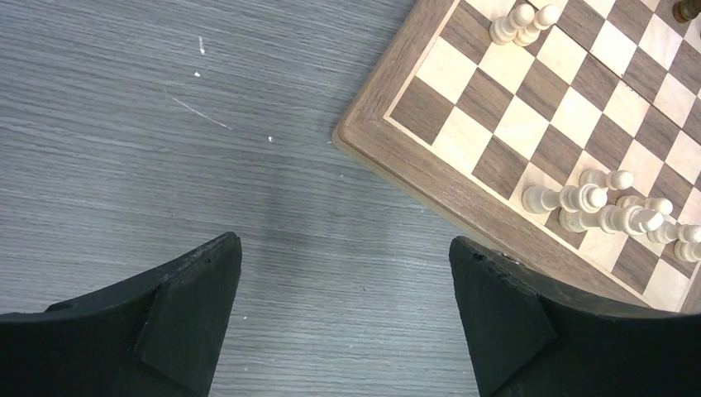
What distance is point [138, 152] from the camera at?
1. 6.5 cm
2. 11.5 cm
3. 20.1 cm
3
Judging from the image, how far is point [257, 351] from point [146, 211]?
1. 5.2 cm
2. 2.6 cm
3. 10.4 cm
3
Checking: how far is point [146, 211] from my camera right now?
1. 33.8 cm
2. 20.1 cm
2
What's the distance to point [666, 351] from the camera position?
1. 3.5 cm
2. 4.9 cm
2
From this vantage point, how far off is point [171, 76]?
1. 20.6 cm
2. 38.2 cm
1
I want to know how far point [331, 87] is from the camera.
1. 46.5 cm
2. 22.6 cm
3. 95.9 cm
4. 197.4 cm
2
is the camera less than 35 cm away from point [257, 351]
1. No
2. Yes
2
